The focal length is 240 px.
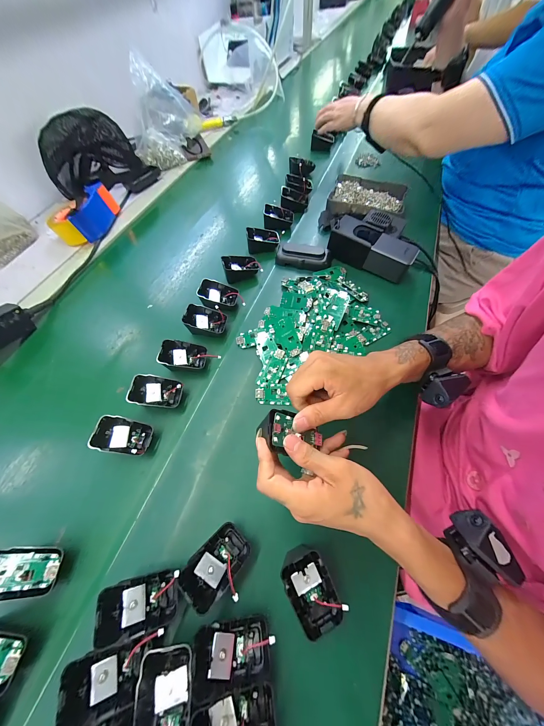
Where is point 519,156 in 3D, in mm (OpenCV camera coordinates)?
(489, -407, 482)

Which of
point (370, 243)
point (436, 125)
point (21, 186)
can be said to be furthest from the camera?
point (21, 186)

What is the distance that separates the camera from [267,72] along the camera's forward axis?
0.991 m

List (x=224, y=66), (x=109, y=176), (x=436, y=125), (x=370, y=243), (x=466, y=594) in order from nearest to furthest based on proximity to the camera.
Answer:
(x=466, y=594) → (x=370, y=243) → (x=436, y=125) → (x=109, y=176) → (x=224, y=66)

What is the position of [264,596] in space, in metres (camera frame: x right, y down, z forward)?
(-0.008, 0.238, 0.248)

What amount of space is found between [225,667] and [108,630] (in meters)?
0.111

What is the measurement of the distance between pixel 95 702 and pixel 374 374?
0.385 meters

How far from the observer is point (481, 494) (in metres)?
0.302

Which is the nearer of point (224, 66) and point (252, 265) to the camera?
point (252, 265)

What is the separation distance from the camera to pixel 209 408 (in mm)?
350

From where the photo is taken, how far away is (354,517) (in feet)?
0.672

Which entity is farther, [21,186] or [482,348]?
[21,186]

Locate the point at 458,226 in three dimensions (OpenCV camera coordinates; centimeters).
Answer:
(49.0, -35.6, 63.8)

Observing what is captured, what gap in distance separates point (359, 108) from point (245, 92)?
0.738 m

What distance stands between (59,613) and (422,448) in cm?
49.9

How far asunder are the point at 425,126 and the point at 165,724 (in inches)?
37.08

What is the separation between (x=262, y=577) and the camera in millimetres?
257

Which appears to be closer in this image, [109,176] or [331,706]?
[331,706]

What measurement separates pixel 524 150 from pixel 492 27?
3.000 feet

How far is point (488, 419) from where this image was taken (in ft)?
0.979

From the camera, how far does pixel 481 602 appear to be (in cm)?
19.8

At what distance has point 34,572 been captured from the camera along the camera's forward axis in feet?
0.861

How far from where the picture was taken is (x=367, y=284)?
463mm
